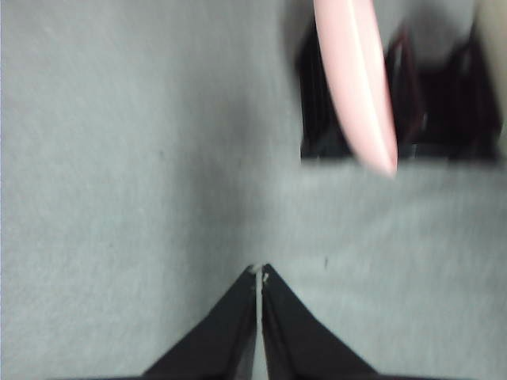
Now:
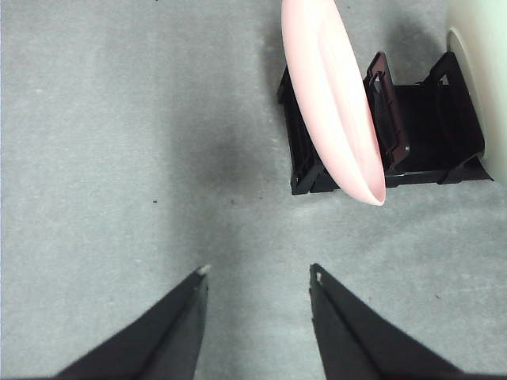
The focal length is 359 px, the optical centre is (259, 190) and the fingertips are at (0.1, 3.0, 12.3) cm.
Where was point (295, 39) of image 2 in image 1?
out of view
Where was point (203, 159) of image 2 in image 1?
[213, 116]
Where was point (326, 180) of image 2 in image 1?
[338, 145]
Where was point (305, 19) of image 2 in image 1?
out of view
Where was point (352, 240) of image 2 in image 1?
[358, 209]
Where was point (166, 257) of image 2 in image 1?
[169, 210]
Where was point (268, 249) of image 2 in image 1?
[272, 211]
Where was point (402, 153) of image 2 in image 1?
[418, 121]
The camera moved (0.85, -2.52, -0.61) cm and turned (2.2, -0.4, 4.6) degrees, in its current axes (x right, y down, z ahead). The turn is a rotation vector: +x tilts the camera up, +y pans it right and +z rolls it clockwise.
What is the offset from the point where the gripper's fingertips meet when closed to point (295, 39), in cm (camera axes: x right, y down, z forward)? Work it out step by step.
In image 1: out of view, so can't triangulate
Estimated depth ≈ 22.8 cm
Right of the camera = (x − centre x) × depth ÷ focal length = (295 − 259) × 22.8 ÷ 359 = 2.3 cm
Down from the camera = (y − centre y) × depth ÷ focal length = (39 − 190) × 22.8 ÷ 359 = -9.6 cm
Offset = (right, down, depth) − fingertips = (2.3, -9.6, 22.8) − (0.1, 3.0, 12.3) = (2.2, -12.6, 10.5) cm
If I closed now, would that point be between the fingertips? no
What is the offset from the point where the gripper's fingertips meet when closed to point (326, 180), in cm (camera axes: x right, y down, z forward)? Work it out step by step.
In image 1: (338, 145)
Lens distortion: small
Without the rotation = (338, 145) rotated by (-2.2, 0.4, -4.6) degrees = (337, 153)
Shift in y = 153 − 180 = -27 px
Pixels from centre = 153 − 190 = -37 px
Depth = (focal length × move down − pixels from centre × move ahead) ÷ shift = (359 × (-2.52) − (-37) × (-0.61)) ÷ (-27) = (-904.68 − 22.57) ÷ (-27) = -927.25 ÷ (-27) = 34.3 cm
Right of the camera = (x − centre x) × depth ÷ focal length = (326 − 259) × 34.3 ÷ 359 = 6.4 cm
Down from the camera = (y − centre y) × depth ÷ focal length = (180 − 190) × 34.3 ÷ 359 = -1.0 cm
Offset = (right, down, depth) − fingertips = (6.4, -1.0, 34.3) − (0.1, 3.0, 12.3) = (6.3, -4.0, 22.0) cm
If I closed now, would that point be between the fingertips? no
